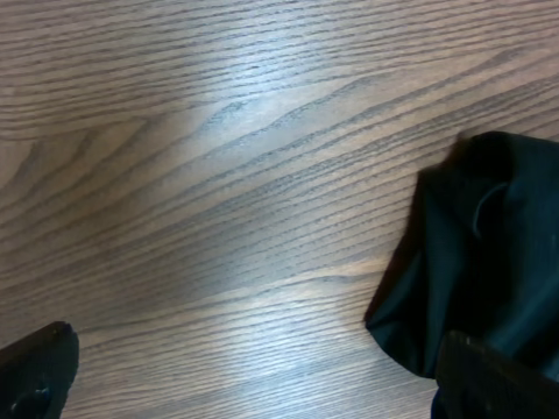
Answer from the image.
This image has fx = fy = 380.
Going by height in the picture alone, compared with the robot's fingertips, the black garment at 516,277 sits higher.
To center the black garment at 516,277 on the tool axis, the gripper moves 14.9 cm to the right and 5.8 cm down.
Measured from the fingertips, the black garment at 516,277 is 19.2 cm away.
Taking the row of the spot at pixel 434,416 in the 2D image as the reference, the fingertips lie above it.
